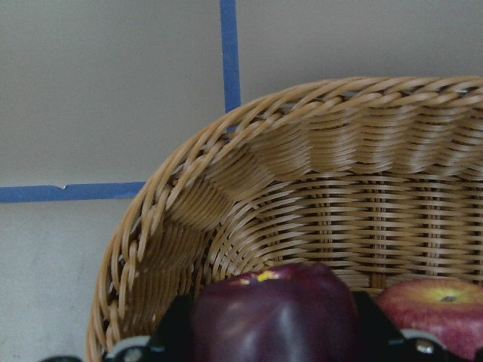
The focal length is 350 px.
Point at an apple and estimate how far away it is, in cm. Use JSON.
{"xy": [289, 312], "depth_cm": 12.9}
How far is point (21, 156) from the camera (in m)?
0.215
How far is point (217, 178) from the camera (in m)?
0.176
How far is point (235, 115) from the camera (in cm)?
15.9
